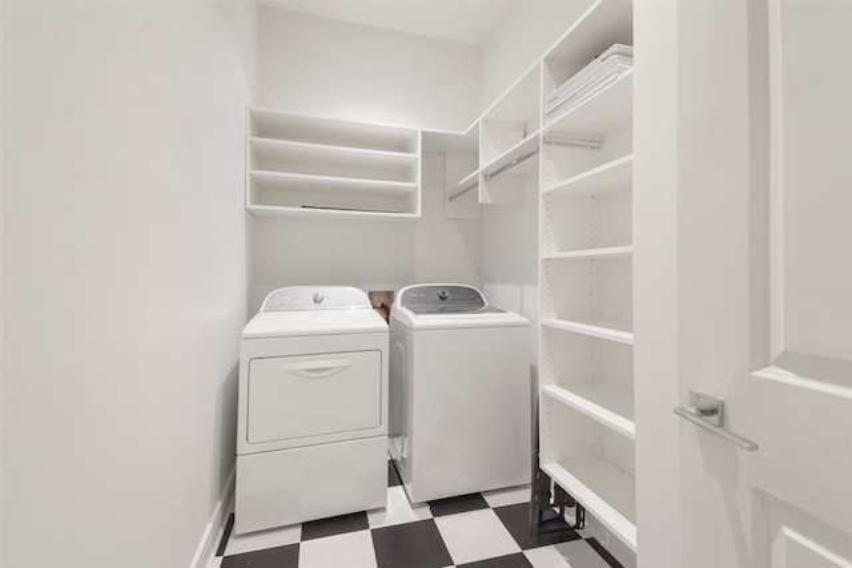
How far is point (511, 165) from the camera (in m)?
1.948
